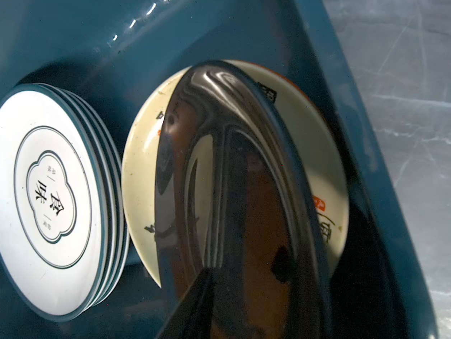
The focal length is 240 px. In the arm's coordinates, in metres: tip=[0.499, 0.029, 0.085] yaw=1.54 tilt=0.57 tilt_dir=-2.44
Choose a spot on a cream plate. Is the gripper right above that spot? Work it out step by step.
Cream plate: at (139, 173)
Where the gripper would land: (295, 220)
Error right in the image ≈ -0.105 m
Error up in the image ≈ 0.027 m
Image right, in the arm's axes = (cos(yaw), sin(yaw)) = (cos(1.54), sin(1.54)) = (0.031, 1.000)
Image up, in the arm's axes = (-sin(yaw), cos(yaw)) = (-1.000, 0.031)
Move = error right × image right + error up × image up = -0.105 × (0.031, 1.000) + 0.027 × (-1.000, 0.031) = (-0.030, -0.104) m
New position = tip + move = (0.499, 0.029) + (-0.030, -0.104) = (0.469, -0.075) m
Length of the move = √((-0.030)² + (-0.104)²) = 0.108 m
Lined up (within 0.02 m)? 0.108 ≥ 0.02, so no
